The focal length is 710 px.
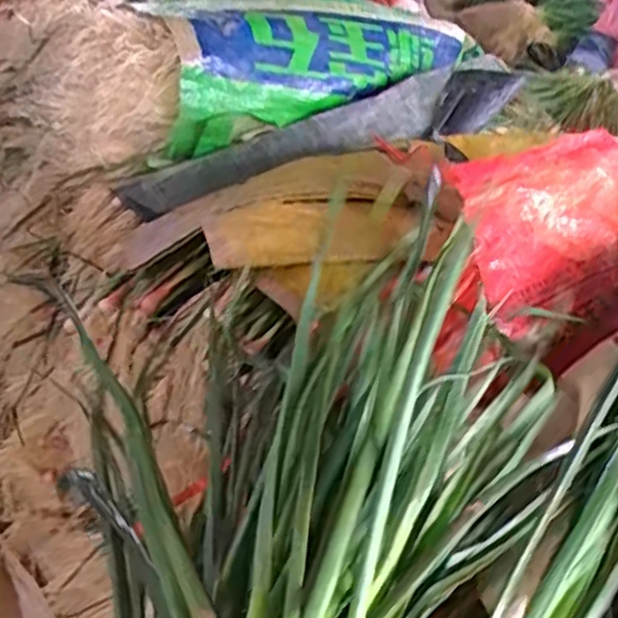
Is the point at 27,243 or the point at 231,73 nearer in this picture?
the point at 231,73

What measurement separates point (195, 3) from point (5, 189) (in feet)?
2.029

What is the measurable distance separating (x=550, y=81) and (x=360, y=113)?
3.433 feet

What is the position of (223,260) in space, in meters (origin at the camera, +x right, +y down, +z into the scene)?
(-0.071, -0.040, 0.591)

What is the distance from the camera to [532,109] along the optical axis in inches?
71.53

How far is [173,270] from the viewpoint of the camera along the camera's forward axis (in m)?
0.639

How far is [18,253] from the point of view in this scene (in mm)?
1041

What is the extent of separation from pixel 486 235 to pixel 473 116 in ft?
1.467

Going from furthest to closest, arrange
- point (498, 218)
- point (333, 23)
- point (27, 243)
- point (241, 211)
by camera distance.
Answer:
point (27, 243)
point (333, 23)
point (241, 211)
point (498, 218)

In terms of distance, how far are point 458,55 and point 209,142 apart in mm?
464

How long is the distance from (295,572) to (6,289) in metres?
0.845

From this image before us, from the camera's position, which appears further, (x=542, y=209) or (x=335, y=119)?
(x=335, y=119)

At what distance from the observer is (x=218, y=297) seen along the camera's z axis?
0.580 m

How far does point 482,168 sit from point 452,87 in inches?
17.29

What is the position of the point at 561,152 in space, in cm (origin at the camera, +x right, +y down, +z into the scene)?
(21.8, -13.5, 60.1)

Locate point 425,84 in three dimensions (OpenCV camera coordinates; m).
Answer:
(0.156, -0.301, 0.937)

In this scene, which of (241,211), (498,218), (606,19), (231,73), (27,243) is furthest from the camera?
(606,19)

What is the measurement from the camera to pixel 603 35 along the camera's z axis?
6.698ft

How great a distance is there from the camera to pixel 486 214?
0.529 meters

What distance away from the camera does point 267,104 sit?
0.879m

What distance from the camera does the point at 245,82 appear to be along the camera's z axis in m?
0.858

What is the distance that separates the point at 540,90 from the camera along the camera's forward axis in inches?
70.18

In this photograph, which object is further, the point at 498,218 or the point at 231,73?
the point at 231,73
